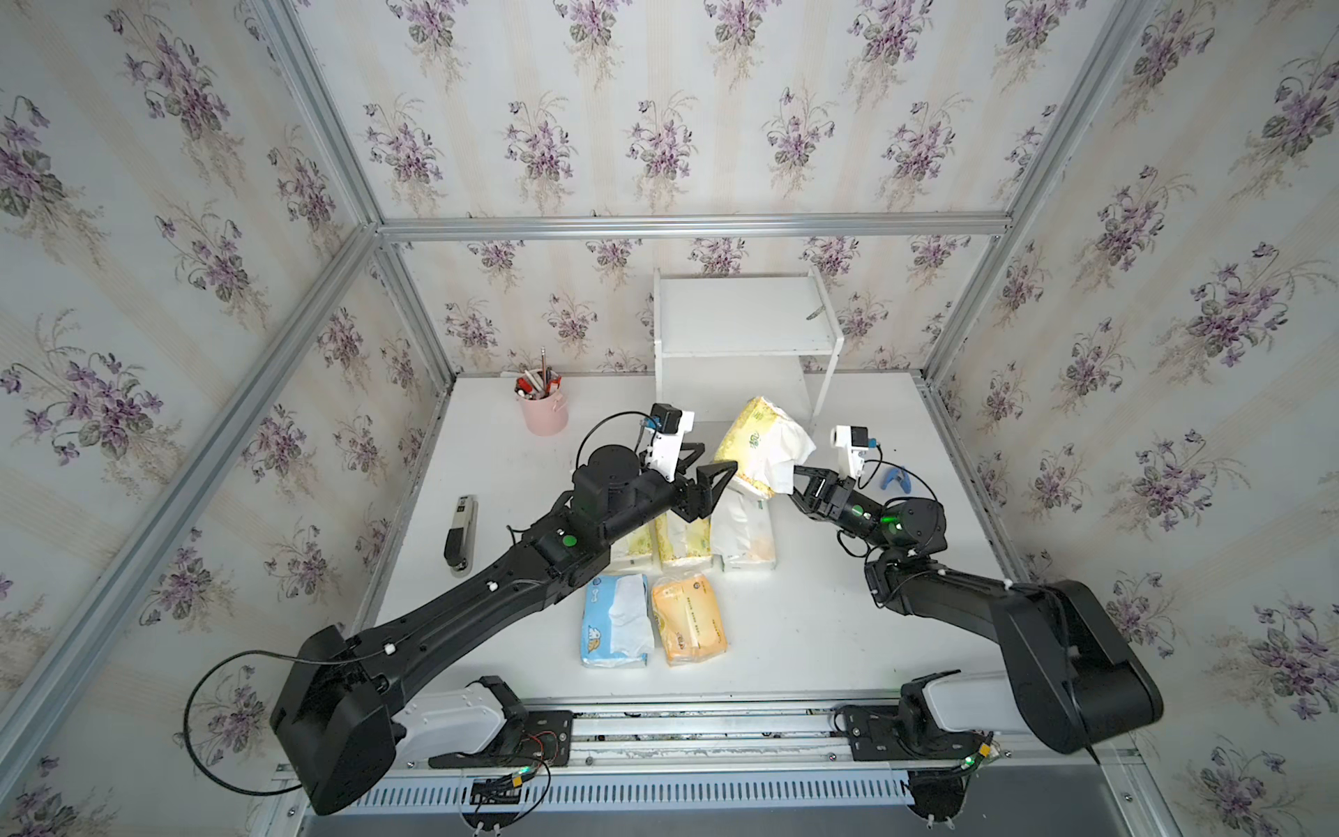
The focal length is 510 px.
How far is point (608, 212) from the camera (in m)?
0.970
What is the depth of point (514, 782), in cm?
70.9
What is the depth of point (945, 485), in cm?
104.5
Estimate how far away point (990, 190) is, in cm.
94.5
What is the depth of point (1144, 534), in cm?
73.6
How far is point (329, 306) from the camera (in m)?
0.795
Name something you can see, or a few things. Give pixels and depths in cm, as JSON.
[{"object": "orange tissue pack", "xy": [686, 607], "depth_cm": 84.1}, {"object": "blue tissue pack", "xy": [616, 625], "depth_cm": 79.6}, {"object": "pink pen cup", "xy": [549, 414], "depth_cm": 105.7}, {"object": "white two-tier shelf", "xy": [727, 342], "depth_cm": 80.7}, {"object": "red pens in cup", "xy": [534, 385], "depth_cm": 107.0}, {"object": "black stapler", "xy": [461, 548], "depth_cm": 88.2}]
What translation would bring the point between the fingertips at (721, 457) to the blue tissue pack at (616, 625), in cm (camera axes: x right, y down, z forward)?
-15.5, 26.8, 8.9
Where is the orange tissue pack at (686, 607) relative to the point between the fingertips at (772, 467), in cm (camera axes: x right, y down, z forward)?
-12.0, 24.1, 11.1
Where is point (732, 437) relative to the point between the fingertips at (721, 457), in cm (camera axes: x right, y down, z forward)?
1.5, -2.8, -0.4
